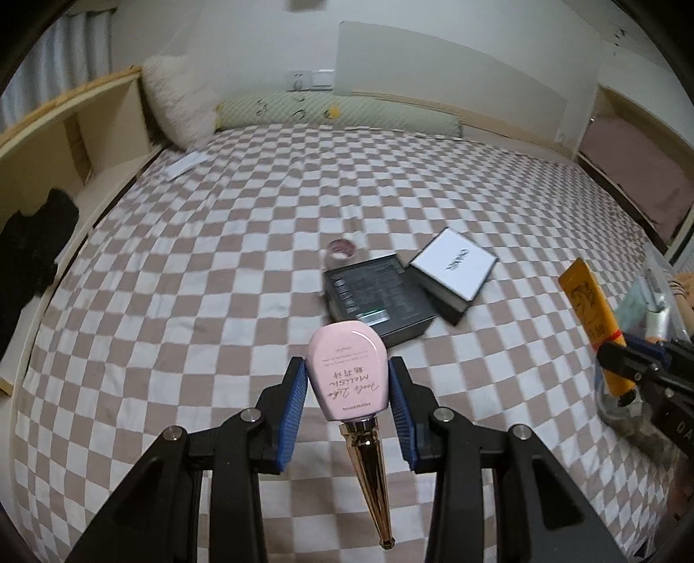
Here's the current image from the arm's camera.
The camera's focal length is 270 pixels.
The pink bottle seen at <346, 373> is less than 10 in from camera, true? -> Yes.
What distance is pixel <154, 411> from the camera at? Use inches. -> About 8.2 in.
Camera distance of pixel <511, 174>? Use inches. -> About 26.6 in.
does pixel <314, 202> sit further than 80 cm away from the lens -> No.
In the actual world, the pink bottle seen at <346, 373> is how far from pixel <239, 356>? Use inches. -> About 8.2 in.
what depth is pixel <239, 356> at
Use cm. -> About 27.4 cm.
